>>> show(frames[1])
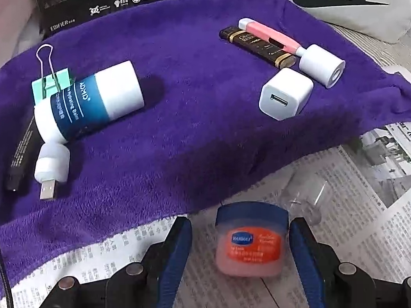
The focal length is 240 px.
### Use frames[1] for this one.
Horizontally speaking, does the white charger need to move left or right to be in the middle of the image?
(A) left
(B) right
A

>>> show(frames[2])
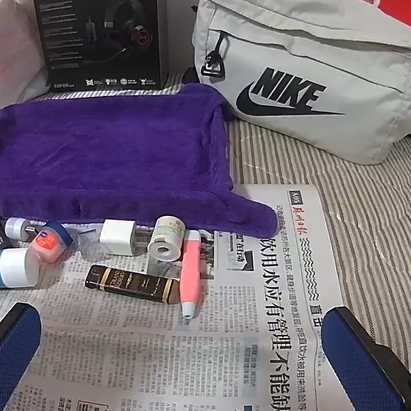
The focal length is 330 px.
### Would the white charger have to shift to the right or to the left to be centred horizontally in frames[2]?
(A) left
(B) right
B

